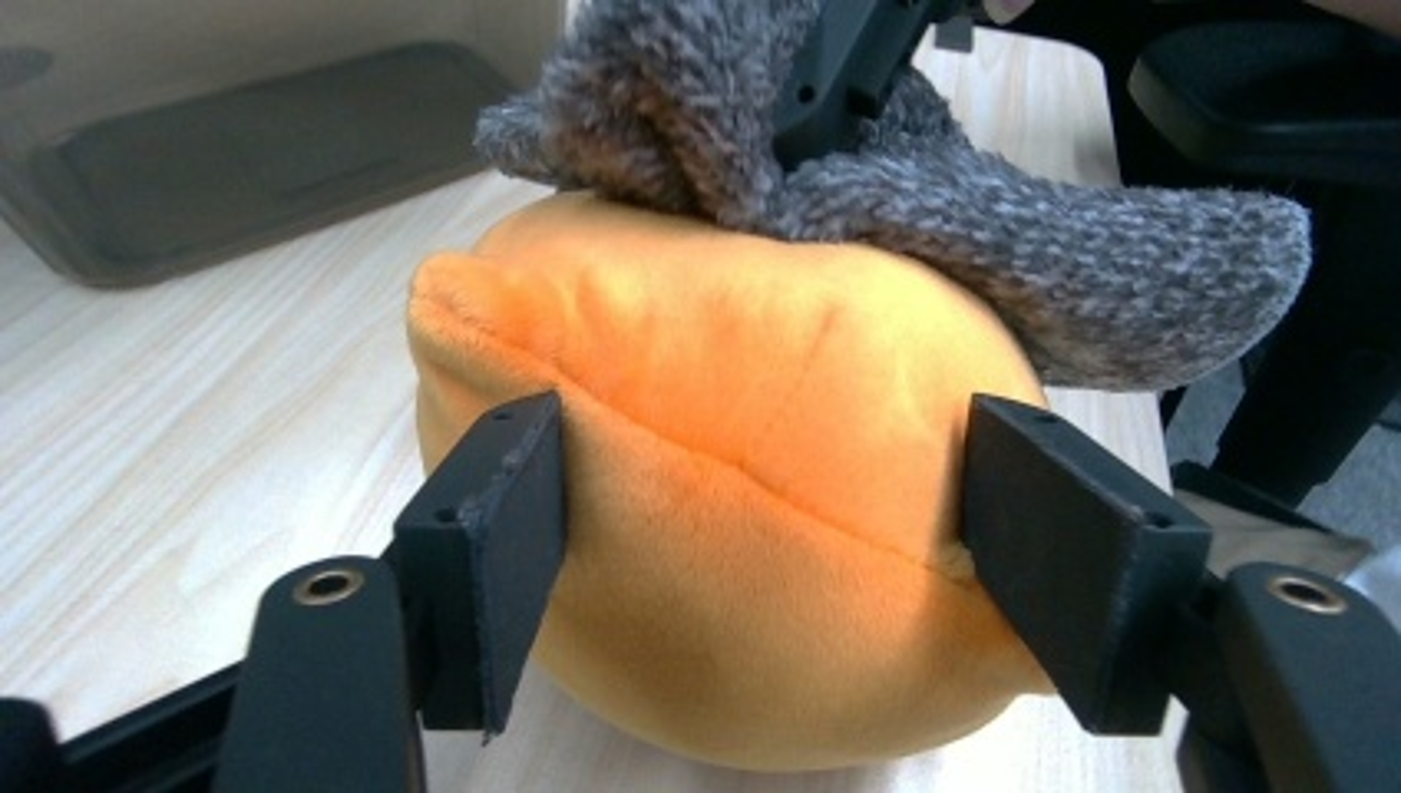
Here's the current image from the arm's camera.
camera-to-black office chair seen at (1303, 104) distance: 26.0 centimeters
